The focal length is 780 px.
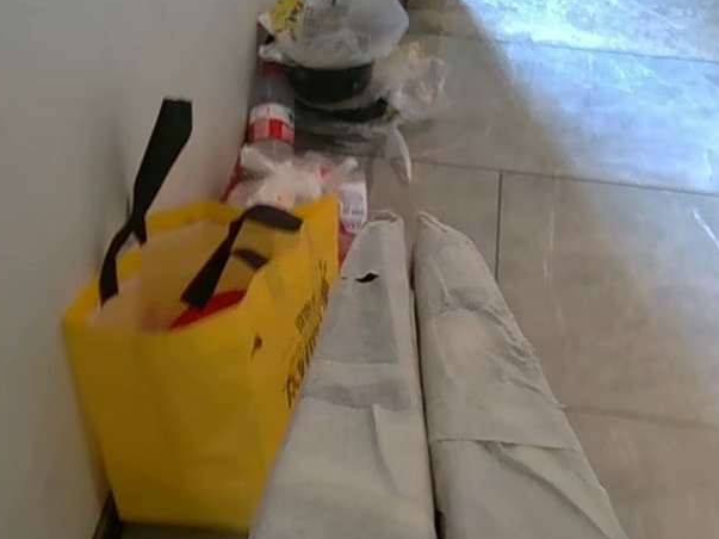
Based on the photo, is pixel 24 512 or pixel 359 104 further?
pixel 359 104

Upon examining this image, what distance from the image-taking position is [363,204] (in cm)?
96.6

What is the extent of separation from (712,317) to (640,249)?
5.30 inches

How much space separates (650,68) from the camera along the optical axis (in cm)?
139.0

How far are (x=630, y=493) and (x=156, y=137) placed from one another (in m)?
0.599

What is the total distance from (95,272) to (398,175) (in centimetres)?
59.7

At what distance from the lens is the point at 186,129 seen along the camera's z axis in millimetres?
657

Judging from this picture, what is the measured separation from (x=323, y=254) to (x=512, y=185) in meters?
0.471

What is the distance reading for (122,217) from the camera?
0.708 meters

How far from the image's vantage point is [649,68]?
139.0 centimetres

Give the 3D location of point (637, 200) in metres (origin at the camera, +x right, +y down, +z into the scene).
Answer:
(0.403, -0.100, 1.144)

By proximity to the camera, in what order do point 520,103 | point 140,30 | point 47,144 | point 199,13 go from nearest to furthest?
point 47,144
point 140,30
point 199,13
point 520,103

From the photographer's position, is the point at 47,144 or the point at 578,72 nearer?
the point at 47,144

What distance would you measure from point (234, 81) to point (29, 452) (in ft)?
1.991

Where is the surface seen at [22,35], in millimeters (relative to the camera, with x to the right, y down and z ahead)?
(-223, -155, 503)

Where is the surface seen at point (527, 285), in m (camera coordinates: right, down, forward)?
(0.218, 0.022, 1.022)

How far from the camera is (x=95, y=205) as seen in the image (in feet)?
2.126

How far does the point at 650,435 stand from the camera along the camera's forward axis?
869mm

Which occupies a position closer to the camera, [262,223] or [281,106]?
[262,223]

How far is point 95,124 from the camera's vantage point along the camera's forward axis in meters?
0.629

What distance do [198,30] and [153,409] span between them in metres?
0.446

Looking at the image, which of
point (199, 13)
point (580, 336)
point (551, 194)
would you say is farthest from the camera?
point (551, 194)

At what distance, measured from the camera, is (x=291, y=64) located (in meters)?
1.073
